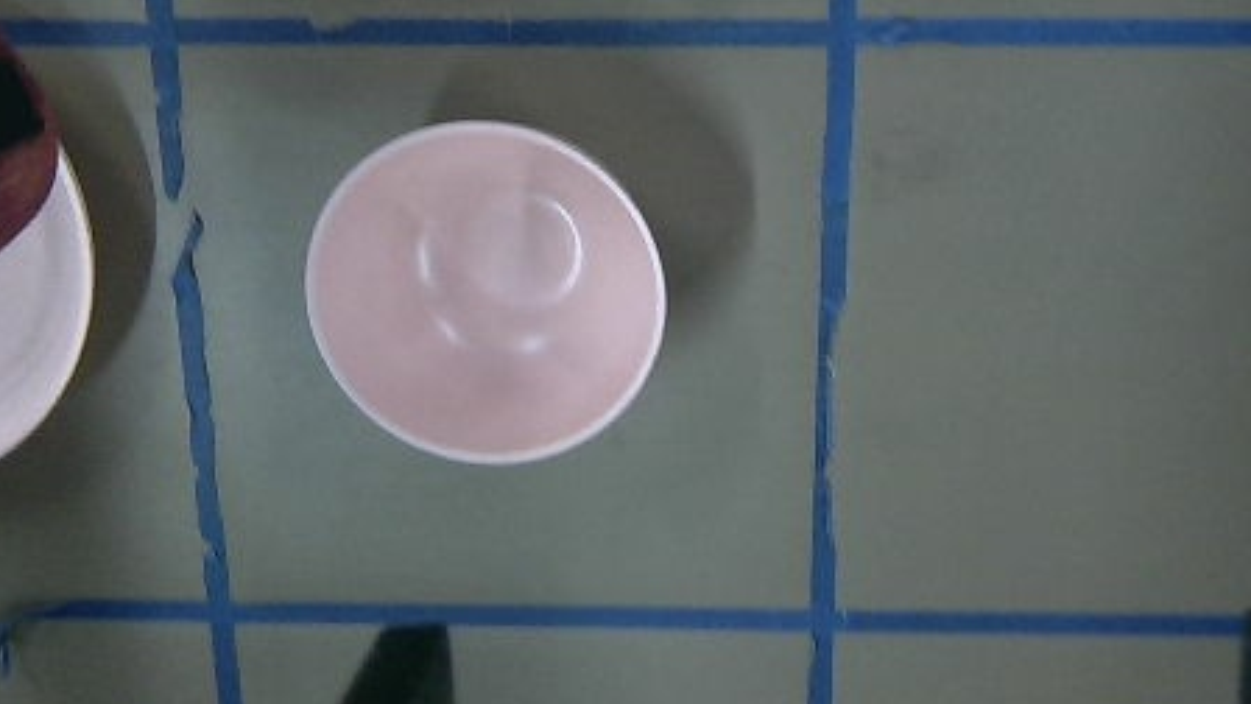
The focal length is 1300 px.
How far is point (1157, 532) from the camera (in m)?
0.507
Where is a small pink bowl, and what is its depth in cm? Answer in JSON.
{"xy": [487, 272], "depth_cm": 48.7}
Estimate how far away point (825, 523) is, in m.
0.511
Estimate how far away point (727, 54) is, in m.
0.465
